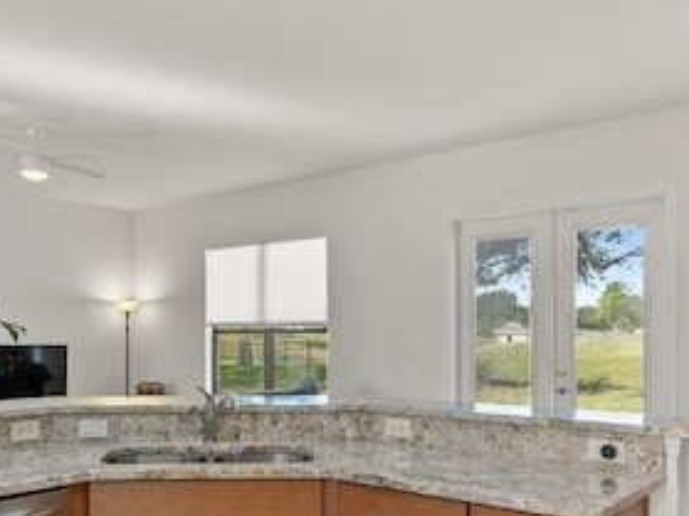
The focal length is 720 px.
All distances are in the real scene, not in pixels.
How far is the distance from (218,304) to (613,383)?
4.03 m

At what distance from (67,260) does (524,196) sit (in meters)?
4.92

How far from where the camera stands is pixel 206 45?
3.69m

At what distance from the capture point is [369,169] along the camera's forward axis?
21.1 feet

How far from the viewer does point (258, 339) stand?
7198 mm

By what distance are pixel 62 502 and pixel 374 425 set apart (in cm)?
124

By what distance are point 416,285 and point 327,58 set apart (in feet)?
8.34

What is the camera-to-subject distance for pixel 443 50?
387 cm

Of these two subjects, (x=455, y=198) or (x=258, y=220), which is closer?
(x=455, y=198)

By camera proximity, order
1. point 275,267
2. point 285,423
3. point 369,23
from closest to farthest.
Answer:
1. point 285,423
2. point 369,23
3. point 275,267

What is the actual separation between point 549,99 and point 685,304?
1577mm

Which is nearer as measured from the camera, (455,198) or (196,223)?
(455,198)

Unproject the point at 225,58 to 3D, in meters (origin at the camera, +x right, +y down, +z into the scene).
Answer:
(-0.64, -1.03, 3.86)

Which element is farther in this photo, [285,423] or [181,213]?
[181,213]

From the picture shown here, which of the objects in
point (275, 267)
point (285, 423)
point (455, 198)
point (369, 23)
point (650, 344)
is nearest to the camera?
point (285, 423)

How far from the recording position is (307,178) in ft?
22.4

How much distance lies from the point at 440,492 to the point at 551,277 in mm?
3660

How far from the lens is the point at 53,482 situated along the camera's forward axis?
1.98m

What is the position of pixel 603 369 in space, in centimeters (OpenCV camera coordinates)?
(177, 79, 508)

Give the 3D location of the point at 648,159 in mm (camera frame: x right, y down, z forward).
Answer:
(1977, -622, 5025)

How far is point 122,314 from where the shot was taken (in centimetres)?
825

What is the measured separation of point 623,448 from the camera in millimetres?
2265

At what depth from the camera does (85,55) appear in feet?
12.3
